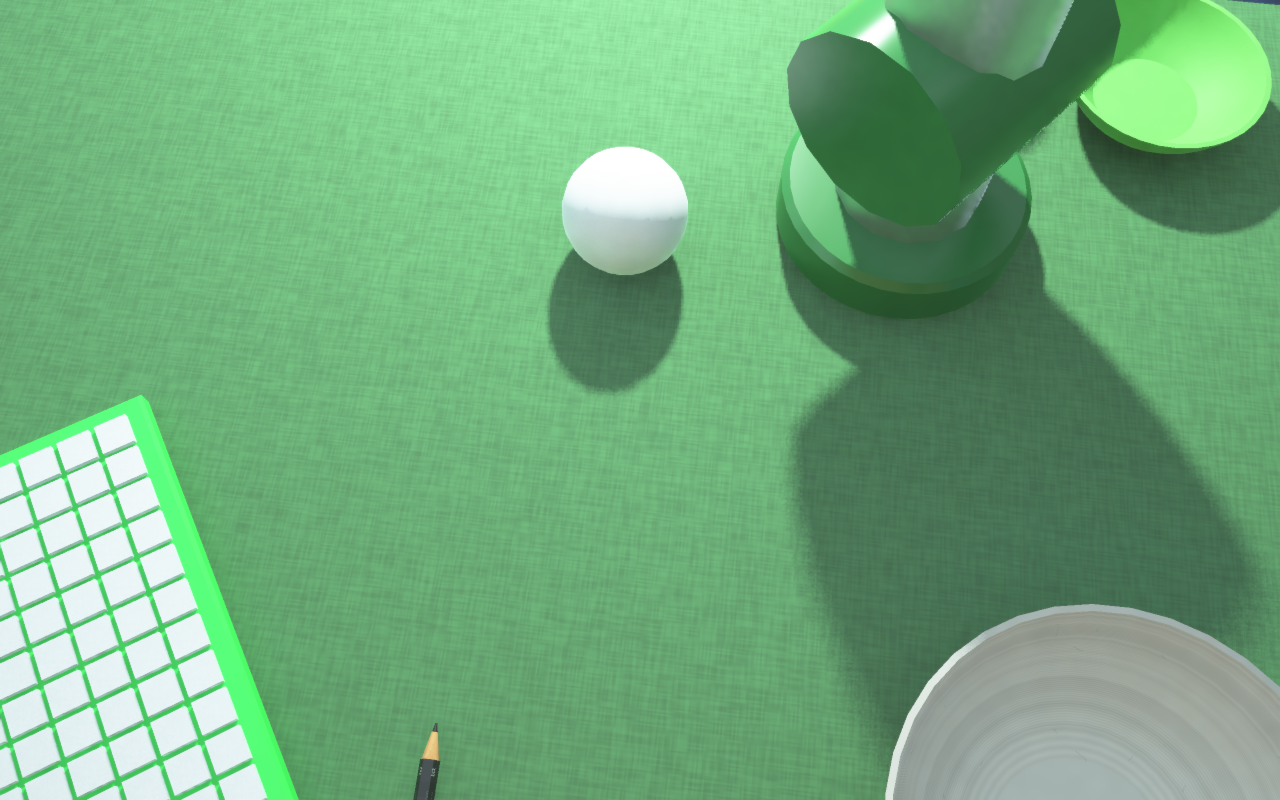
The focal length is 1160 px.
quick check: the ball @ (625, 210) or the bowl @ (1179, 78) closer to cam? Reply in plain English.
The ball, by the look of it.

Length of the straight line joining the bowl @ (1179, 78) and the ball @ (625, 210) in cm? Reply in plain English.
Approximately 36 centimeters.

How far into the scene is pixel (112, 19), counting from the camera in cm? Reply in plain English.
That's 71 centimeters.

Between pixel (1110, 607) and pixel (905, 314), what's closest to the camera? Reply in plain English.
Pixel (1110, 607) is in front.

